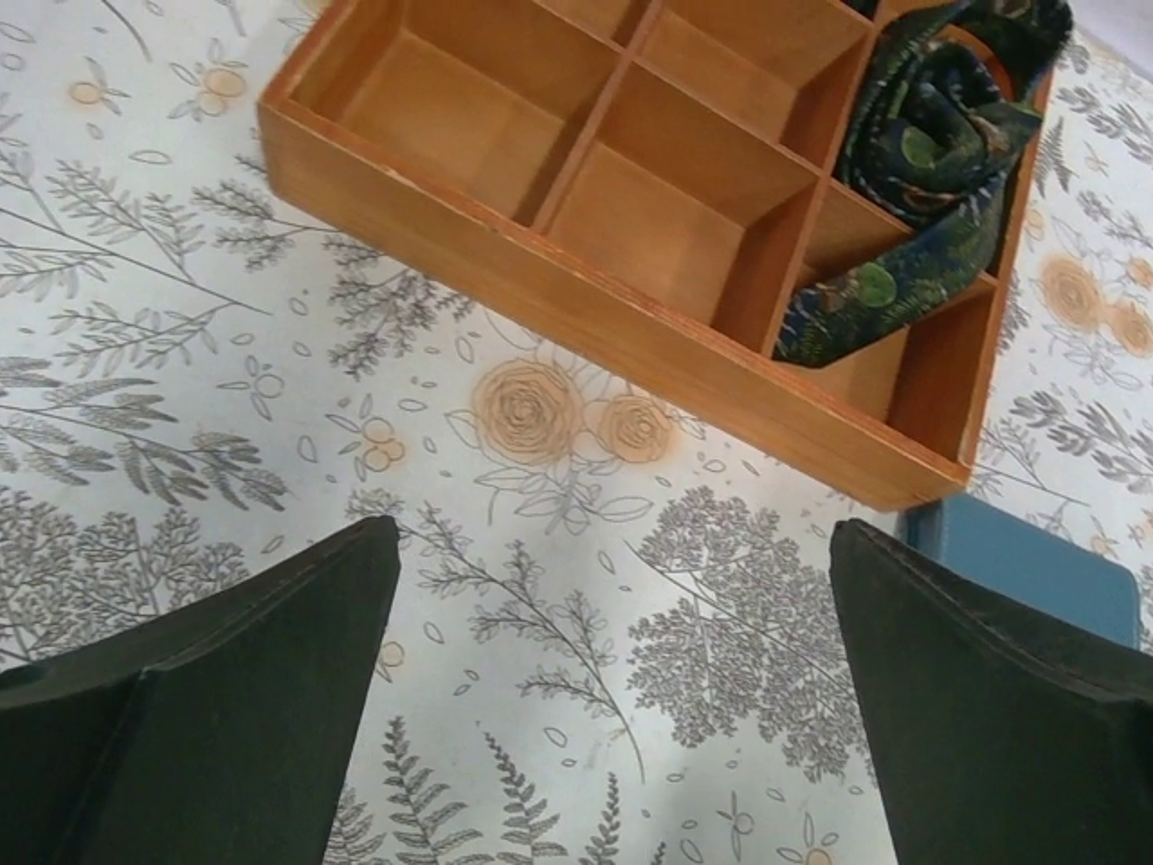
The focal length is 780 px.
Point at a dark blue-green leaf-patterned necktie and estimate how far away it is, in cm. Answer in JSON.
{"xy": [939, 134], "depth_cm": 27.3}
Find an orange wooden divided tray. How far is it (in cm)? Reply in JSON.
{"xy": [658, 233], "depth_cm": 30.9}
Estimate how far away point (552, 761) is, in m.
0.25
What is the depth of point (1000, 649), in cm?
8.7
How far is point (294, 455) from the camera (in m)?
0.24
